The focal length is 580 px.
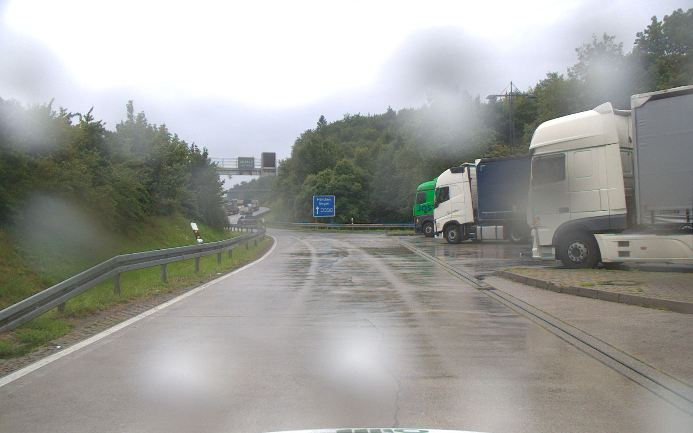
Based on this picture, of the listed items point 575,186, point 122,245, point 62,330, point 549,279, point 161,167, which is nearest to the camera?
point 62,330

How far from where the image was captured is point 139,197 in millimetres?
20779

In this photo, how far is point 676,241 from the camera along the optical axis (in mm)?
13052

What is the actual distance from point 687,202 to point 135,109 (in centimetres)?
1939

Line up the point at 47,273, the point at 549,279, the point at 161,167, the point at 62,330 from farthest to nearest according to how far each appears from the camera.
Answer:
the point at 161,167 → the point at 47,273 → the point at 549,279 → the point at 62,330

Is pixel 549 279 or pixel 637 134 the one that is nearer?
pixel 549 279

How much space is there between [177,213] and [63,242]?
16728 mm

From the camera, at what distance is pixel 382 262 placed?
1946 cm

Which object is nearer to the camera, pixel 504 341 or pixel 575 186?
pixel 504 341

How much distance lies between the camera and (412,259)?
66.4 ft

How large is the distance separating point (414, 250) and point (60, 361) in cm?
2053

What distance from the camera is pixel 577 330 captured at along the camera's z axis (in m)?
7.82

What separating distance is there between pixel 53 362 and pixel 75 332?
1968 mm

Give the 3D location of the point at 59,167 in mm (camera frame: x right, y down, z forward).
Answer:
(-7957, -1182, 15833)

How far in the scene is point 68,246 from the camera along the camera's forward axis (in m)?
15.4

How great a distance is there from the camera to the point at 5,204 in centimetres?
1377

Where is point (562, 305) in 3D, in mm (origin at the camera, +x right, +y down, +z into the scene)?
(3523, 1479, 9760)

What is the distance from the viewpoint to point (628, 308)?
30.6 feet

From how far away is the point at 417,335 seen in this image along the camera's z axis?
297 inches

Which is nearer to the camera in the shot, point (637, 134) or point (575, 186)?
point (637, 134)

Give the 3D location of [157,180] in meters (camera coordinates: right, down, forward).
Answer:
(-7.72, -1.22, 23.08)

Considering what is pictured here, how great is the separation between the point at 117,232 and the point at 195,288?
9309 mm

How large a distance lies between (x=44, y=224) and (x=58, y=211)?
57 cm
